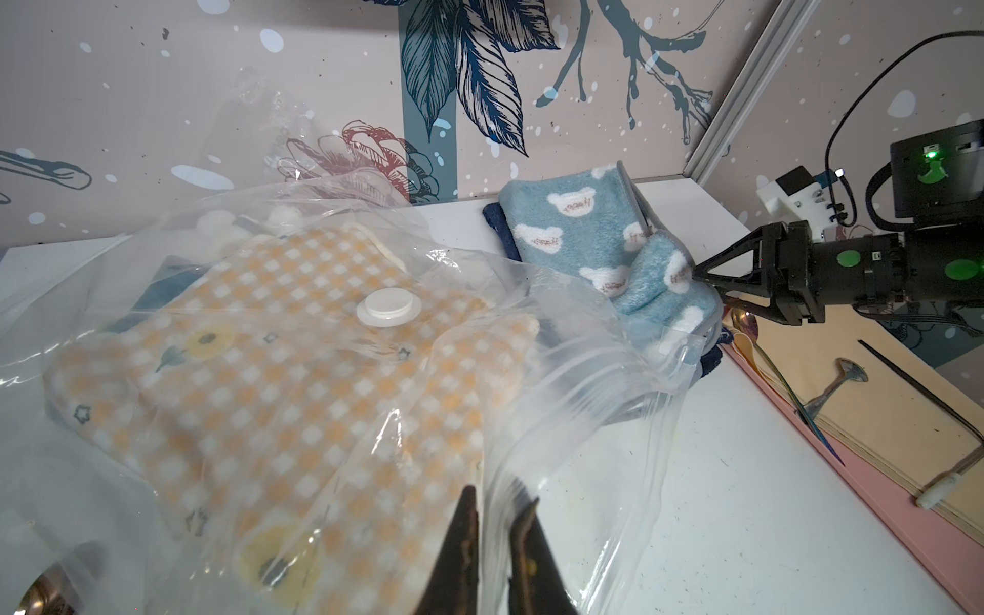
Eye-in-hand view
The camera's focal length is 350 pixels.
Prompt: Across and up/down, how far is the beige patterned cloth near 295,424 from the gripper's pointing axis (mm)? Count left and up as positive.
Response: (+144, -104)

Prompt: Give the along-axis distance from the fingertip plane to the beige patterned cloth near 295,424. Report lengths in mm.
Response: 127

